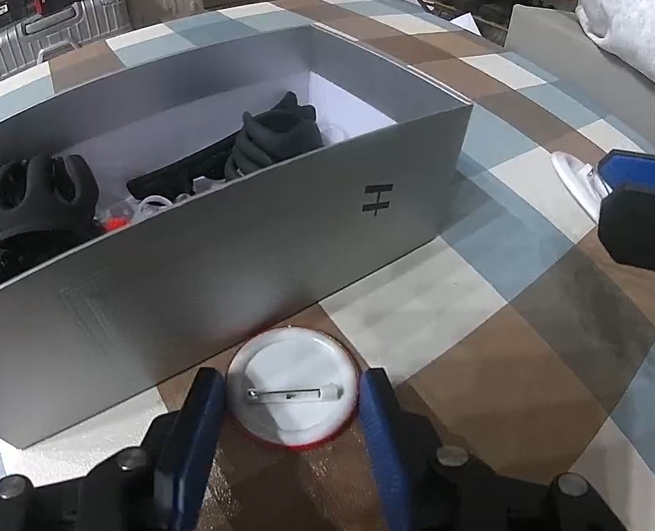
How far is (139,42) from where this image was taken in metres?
0.325

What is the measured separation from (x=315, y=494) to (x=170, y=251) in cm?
7.8

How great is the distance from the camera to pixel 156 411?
116mm

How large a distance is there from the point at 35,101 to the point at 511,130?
35.6 centimetres

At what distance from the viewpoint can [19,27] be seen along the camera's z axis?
781 millimetres

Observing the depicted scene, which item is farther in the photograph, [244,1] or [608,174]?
[244,1]

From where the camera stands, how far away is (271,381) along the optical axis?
124 millimetres

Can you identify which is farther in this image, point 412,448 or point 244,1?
point 244,1

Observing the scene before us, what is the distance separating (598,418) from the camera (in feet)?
0.404

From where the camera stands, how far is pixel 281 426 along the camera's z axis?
0.376ft

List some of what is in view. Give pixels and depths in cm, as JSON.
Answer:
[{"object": "round red-rimmed pin badge", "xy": [290, 396], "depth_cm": 12.1}, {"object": "grey box", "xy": [222, 282], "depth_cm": 10.9}]

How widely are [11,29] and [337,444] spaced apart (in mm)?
1339

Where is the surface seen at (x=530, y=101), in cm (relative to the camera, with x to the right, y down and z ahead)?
(16.5, -13.1, 28.7)

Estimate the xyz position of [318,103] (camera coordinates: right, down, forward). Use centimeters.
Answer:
(-0.3, -8.0, 19.5)

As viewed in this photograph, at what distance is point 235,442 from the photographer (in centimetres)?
11.3

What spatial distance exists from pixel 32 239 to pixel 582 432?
203mm

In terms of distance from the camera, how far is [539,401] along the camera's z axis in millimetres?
128

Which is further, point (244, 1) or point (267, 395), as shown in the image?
point (244, 1)
